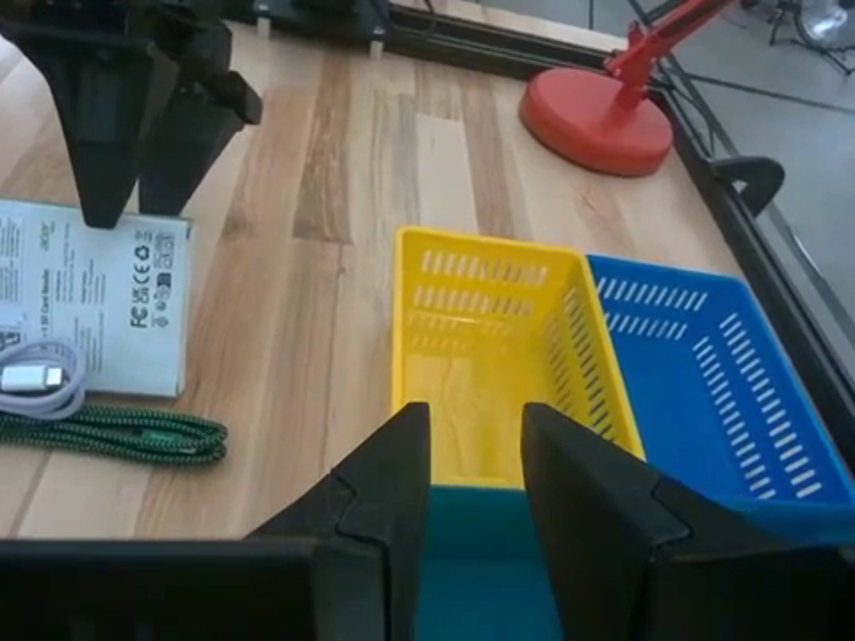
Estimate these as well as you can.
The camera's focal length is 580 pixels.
### In end-effector terms, how much left/right and up/down until the tool tip points at the blue basket at x=734, y=438? A rough figure will do. Reply in plain English.
To face the blue basket at x=734, y=438 head-on, the hand should translate 17 cm to the right and 13 cm down.

### Which way should I jog the tool to line it up with the yellow basket at x=501, y=340, left or right? Reply in plain English.
The yellow basket at x=501, y=340 lies to the gripper's right.

### How far should I advance the hand so its fingertips are level with the yellow basket at x=501, y=340? A rough figure will do. Reply in plain English.
The forward distance from the fingertips along the tool axis to the yellow basket at x=501, y=340 is 24 cm.

